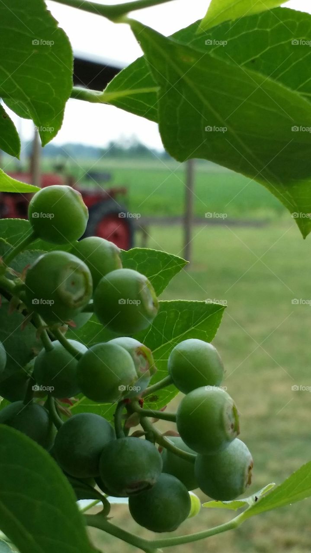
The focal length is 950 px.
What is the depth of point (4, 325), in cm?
17.5
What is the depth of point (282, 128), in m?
0.159
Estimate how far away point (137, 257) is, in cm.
20.0
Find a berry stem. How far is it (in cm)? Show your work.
Position in the image: (166, 441)
Edges: (140, 421), (193, 462)
Span in pixels = sqrt((193 - 140)^2 + (462 - 421)^2) = 67 px
Real span ≈ 1.2 cm
Distance = focal length * real span / span in pixels = 950 * 1.2 / 67 = 17.0 cm
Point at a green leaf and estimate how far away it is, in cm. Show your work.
Position in the image: (158, 342)
Edges: (71, 408), (219, 304)
Span in pixels = sqrt((219 - 71)^2 + (408 - 304)^2) = 181 px
Real span ≈ 3.9 cm
Distance = focal length * real span / span in pixels = 950 * 3.9 / 181 = 20.5 cm
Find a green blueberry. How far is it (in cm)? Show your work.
Position in the image: (58, 286)
Edges: (50, 323), (65, 252)
Span in pixels = sqrt((65 - 50)^2 + (323 - 252)^2) = 73 px
Real span ≈ 1.2 cm
Distance = focal length * real span / span in pixels = 950 * 1.2 / 73 = 15.6 cm
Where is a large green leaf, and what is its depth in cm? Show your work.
Position in the image: (153, 265)
Edges: (121, 254), (178, 272)
Span in pixels = sqrt((178 - 121)^2 + (272 - 254)^2) = 60 px
Real span ≈ 1.3 cm
Distance = focal length * real span / span in pixels = 950 * 1.3 / 60 = 20.6 cm
